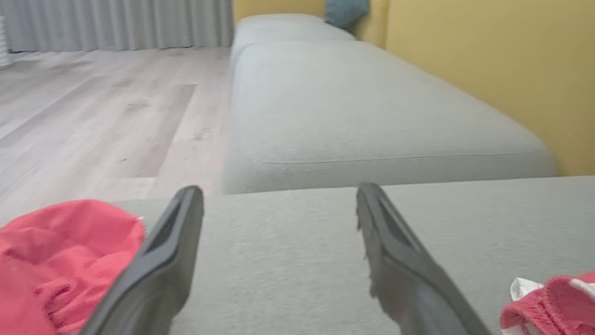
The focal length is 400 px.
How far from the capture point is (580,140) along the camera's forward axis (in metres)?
0.69

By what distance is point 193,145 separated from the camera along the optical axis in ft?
4.99

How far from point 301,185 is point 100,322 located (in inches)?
21.68

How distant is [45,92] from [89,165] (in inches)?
47.61

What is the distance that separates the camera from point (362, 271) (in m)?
0.32

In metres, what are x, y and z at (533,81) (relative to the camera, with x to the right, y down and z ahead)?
(0.461, -0.169, 0.784)

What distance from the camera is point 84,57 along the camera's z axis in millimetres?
3171

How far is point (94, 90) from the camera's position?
2.24 m

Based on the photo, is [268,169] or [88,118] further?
[88,118]

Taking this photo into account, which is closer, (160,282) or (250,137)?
(160,282)

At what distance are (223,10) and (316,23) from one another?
1765mm

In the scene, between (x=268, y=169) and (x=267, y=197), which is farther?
(x=268, y=169)

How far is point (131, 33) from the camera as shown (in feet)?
11.45

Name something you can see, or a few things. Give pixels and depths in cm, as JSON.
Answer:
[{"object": "wooden floor", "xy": [2, 120], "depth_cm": 176.0}]

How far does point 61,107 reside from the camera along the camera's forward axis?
194.8 centimetres

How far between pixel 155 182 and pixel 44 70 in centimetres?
213.8

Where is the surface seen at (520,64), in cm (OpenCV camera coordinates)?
(45.6, -21.0, 82.0)

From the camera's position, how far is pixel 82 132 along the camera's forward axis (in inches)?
64.43
